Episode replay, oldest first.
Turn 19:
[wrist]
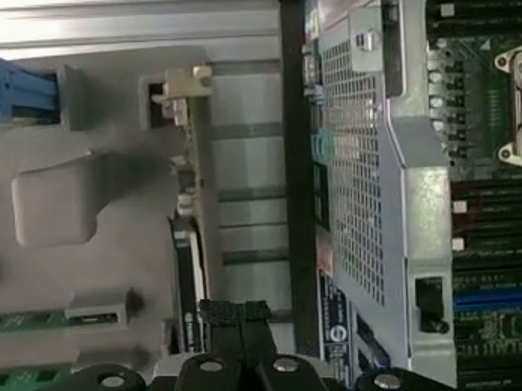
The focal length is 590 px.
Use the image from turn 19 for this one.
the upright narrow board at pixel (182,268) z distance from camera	29.4cm.
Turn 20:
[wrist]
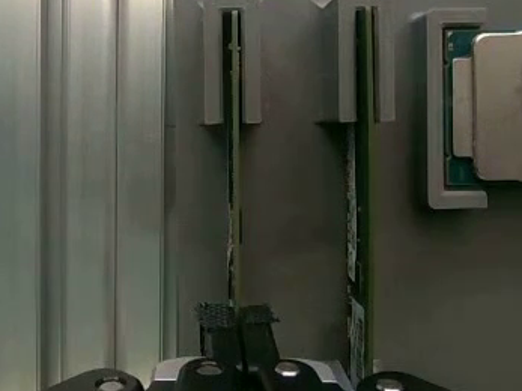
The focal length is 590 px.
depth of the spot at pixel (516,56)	17.2cm.
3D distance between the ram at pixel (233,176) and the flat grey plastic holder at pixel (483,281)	8.7cm.
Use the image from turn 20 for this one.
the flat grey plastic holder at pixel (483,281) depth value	19.4cm.
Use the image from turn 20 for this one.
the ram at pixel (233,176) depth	16.7cm.
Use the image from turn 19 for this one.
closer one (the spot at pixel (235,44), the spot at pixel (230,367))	The spot at pixel (230,367).
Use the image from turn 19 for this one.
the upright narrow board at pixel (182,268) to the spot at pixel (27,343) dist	13.7cm.
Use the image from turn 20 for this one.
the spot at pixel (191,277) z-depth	18.7cm.
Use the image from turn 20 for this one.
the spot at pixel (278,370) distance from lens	11.4cm.
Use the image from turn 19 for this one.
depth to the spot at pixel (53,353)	36.5cm.
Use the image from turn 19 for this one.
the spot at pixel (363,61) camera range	21.9cm.
